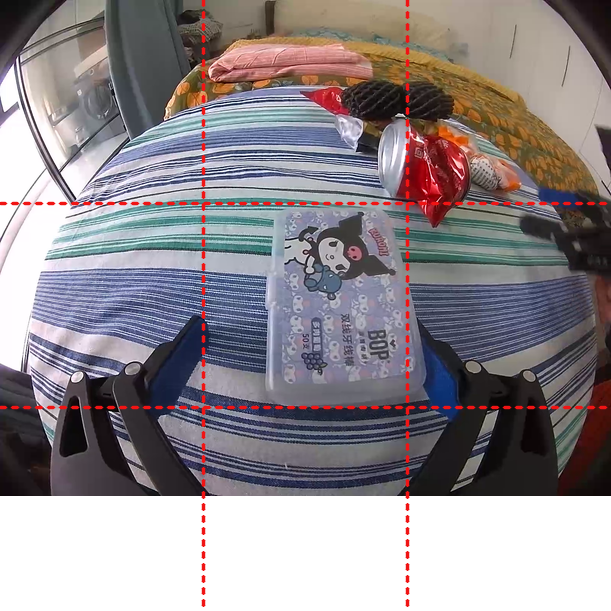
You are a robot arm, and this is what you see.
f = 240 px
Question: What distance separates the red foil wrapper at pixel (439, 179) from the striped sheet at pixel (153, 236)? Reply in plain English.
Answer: Somewhere around 200 mm.

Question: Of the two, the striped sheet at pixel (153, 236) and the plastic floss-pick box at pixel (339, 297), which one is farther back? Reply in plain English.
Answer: The striped sheet, by depth.

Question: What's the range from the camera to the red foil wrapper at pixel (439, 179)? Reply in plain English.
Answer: Around 123 mm.

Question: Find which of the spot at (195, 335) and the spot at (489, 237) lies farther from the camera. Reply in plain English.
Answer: The spot at (489, 237), by depth.

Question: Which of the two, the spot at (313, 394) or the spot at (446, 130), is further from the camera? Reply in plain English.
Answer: The spot at (446, 130) is the more distant one.

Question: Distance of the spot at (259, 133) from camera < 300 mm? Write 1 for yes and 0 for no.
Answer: 1

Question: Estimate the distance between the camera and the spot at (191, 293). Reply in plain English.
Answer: Roughly 121 mm.

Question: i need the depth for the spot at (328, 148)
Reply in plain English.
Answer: I'd say 209 mm.

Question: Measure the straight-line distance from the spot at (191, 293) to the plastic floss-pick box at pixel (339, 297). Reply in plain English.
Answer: My estimate is 85 mm.

